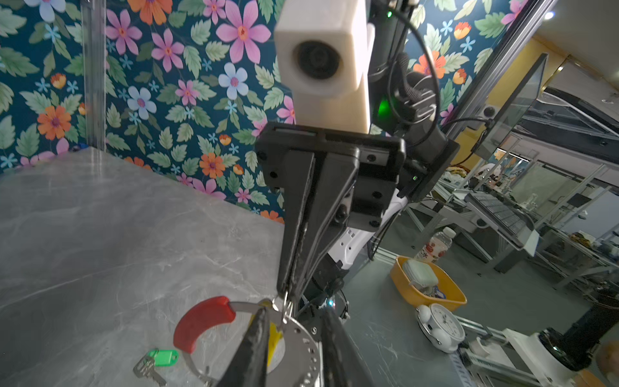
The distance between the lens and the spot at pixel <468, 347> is 0.65 metres.
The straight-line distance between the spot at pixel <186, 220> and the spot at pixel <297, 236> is 0.57 metres.
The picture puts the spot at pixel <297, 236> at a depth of 0.12 metres.
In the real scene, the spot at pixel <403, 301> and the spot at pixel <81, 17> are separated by 1.18 metres, point to point.
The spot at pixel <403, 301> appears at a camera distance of 0.70 metres.
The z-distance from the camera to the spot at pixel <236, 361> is 0.06 metres.
